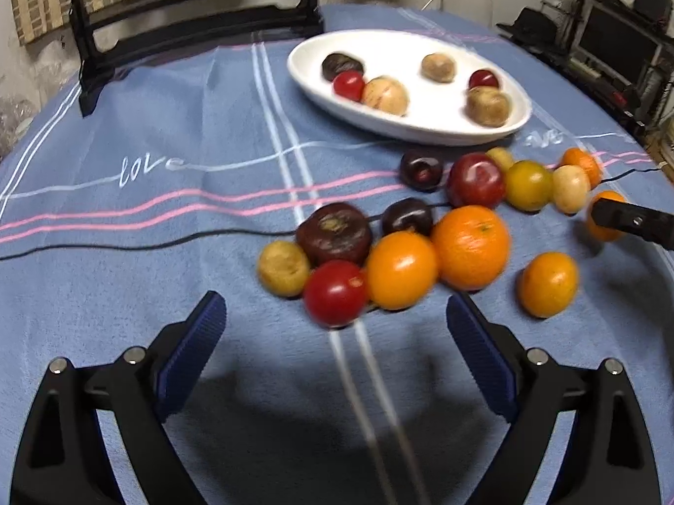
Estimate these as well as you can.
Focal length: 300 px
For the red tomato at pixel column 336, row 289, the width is 2.8 cm.
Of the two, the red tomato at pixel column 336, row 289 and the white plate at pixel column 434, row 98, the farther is the white plate.
